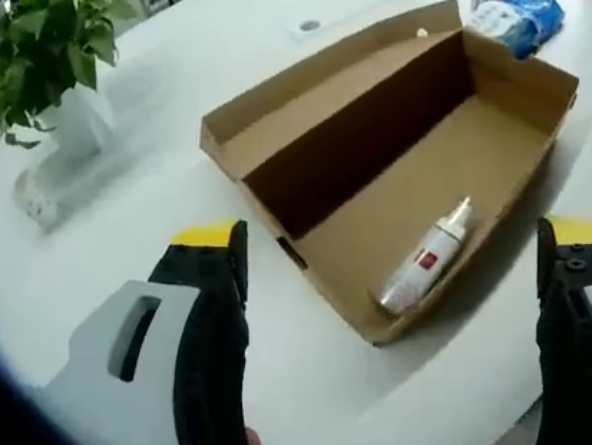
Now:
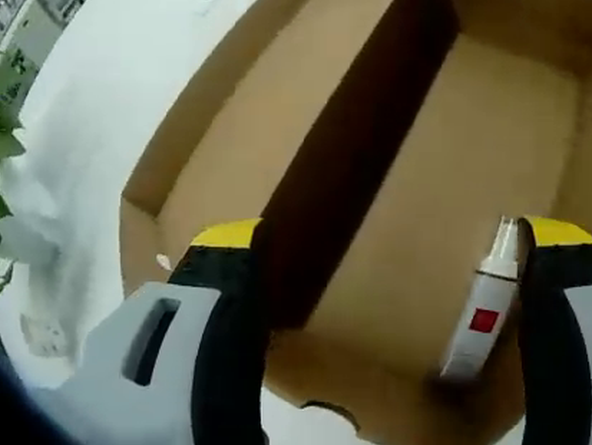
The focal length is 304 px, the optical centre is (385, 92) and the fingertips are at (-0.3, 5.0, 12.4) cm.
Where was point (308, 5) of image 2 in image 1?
[376, 53]
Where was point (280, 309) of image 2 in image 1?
[282, 222]
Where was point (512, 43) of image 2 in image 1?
[504, 106]
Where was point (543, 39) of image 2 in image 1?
[525, 103]
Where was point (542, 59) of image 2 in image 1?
[520, 117]
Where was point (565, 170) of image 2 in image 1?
[517, 188]
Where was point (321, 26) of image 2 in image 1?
[382, 61]
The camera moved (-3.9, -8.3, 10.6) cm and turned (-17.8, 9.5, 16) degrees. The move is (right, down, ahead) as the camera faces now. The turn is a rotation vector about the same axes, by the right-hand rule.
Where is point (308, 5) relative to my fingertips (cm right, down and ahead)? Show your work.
In image 1: (376, 53)
Lens distortion: too large to triangulate
Depth ≈ 28.2 cm
Right of the camera ≈ -7.5 cm
Down from the camera ≈ -8.5 cm
Offset = (right, down, depth) - fingertips = (-7.5, -8.5, 28.2) - (-0.3, 5.0, 12.4) = (-7.2, -13.5, 15.8) cm
Would closing now pinch that exact spot? no
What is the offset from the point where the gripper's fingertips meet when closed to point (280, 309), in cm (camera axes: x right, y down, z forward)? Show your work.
In image 1: (282, 222)
Lens distortion: too large to triangulate
Depth ≈ 15.7 cm
Right of the camera ≈ -7.1 cm
Down from the camera ≈ 14.6 cm
Offset = (right, down, depth) - fingertips = (-7.1, 14.6, 15.7) - (-0.3, 5.0, 12.4) = (-6.8, 9.6, 3.3) cm
Would closing now pinch that exact spot? no
